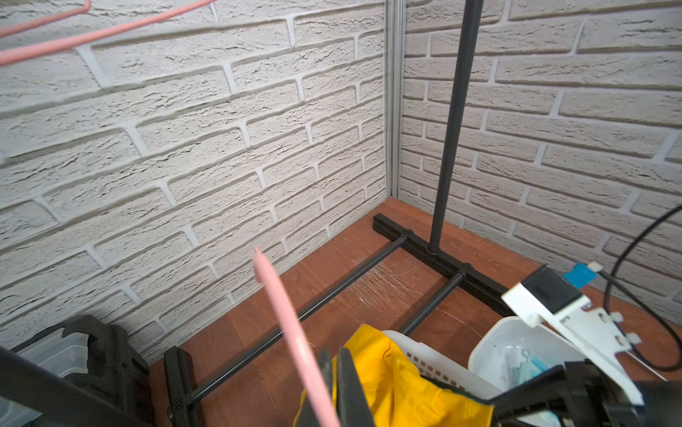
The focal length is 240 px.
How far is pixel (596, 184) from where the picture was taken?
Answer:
44.5 cm
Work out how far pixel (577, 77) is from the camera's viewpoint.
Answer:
40.8 cm
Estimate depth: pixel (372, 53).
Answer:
60.1 cm
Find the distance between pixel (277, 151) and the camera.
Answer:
53.7 cm
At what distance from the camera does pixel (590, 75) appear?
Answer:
39.6 cm
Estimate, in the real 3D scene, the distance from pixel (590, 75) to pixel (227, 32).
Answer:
60.6 cm
